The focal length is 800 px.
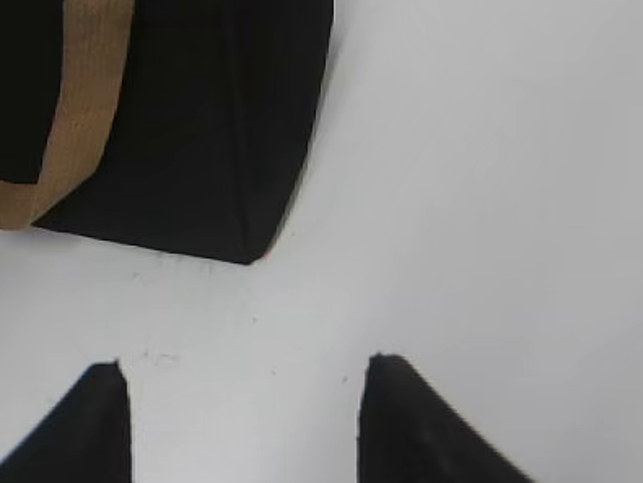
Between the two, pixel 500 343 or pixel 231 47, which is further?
pixel 500 343

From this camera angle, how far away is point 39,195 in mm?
373

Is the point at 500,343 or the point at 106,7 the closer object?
the point at 106,7

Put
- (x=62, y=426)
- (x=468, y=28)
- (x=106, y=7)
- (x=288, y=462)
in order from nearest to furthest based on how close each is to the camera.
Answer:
(x=62, y=426), (x=106, y=7), (x=288, y=462), (x=468, y=28)

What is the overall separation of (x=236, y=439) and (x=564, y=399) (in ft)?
0.547

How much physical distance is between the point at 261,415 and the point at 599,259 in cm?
19.6

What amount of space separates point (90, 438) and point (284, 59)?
11.84 inches

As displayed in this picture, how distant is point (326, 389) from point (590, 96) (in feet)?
0.722

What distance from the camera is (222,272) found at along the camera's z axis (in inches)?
17.10

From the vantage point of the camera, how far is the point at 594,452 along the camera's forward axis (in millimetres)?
407

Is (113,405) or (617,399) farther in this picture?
(617,399)

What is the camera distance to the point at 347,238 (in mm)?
440

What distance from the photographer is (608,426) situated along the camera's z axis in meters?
0.411

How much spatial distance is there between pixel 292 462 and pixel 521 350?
132mm

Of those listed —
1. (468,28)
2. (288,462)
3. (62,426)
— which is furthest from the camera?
(468,28)

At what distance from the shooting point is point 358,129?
459 millimetres

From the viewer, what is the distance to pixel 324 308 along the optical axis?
428 mm

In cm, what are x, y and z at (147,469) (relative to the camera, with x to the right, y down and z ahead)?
(-8.9, 11.7, 40.2)

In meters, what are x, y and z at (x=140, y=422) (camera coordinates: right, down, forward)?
(-0.094, 0.094, 0.409)

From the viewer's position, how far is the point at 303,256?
17.21 inches

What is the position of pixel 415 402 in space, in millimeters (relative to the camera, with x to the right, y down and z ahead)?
(12, 21, 104)

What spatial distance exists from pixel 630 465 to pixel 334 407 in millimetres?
146

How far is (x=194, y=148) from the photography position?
34.3cm
